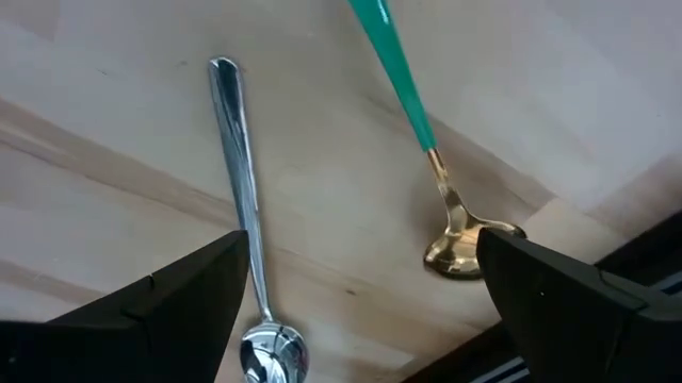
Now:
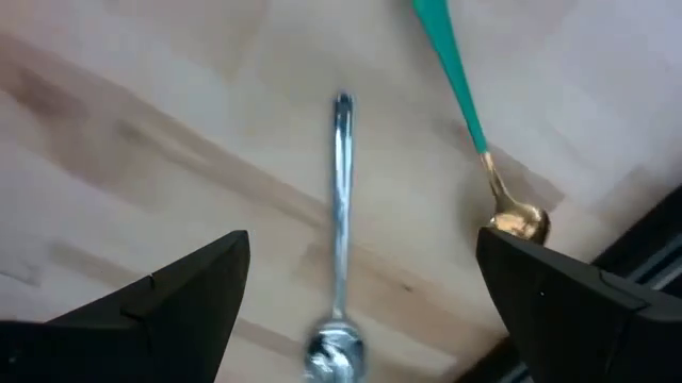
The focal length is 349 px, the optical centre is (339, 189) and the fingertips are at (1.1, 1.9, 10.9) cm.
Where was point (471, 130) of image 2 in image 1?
[413, 123]
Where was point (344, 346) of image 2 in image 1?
[277, 350]
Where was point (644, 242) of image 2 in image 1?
[656, 252]
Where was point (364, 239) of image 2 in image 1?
[290, 242]
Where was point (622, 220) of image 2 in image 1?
[634, 224]
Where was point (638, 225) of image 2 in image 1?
[651, 231]
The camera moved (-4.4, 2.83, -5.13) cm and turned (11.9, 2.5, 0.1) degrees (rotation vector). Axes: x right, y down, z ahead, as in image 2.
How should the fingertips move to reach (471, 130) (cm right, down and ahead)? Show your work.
Match in image 1: (413, 123)
Lens distortion: small
With the camera's turn undone = (413, 123) rotated by (-11.9, -2.5, -0.1) degrees = (396, 196)
Shift in x = 396 − 471 = -75 px
Pixels from centre = 396 − 339 = 57 px
Depth = (focal length × move right − pixels from centre × move ahead) ÷ shift = (349 × (-4.4) − 57 × (-5.13)) ÷ (-75) = (-1535.6 − (-292.41)) ÷ (-75) = -1243.19 ÷ (-75) = 16.6 cm
Right of the camera = (x − centre x) × depth ÷ focal length = (471 − 339) × 16.6 ÷ 349 = 6.3 cm
Down from the camera = (y − centre y) × depth ÷ focal length = (130 − 189) × 16.6 ÷ 349 = -2.8 cm
From the fingertips = (right, down, depth) − fingertips = (6.3, -2.8, 16.6) − (1.1, 1.9, 10.9) = (5.2, -4.7, 5.7) cm
Between the fingers? no
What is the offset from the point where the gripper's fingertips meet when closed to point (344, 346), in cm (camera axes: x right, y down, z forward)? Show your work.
Match in image 1: (277, 350)
Lens distortion: small
With the camera's turn undone = (277, 350) rotated by (-11.9, -2.5, -0.1) degrees = (252, 451)
Shift in y = 451 − 346 = 105 px
Pixels from centre = 451 − 189 = 262 px
Depth = (focal length × move down − pixels from centre × move ahead) ÷ shift = (349 × 2.83 − 262 × (-5.13)) ÷ 105 = (987.67 − (-1344.06)) ÷ 105 = 2331.73 ÷ 105 = 22.2 cm
Right of the camera = (x − centre x) × depth ÷ focal length = (344 − 339) × 22.2 ÷ 349 = 0.3 cm
Down from the camera = (y − centre y) × depth ÷ focal length = (346 − 189) × 22.2 ÷ 349 = 10.0 cm
From the fingertips = (right, down, depth) − fingertips = (0.3, 10.0, 22.2) − (1.1, 1.9, 10.9) = (-0.8, 8.1, 11.3) cm
Between the fingers? no
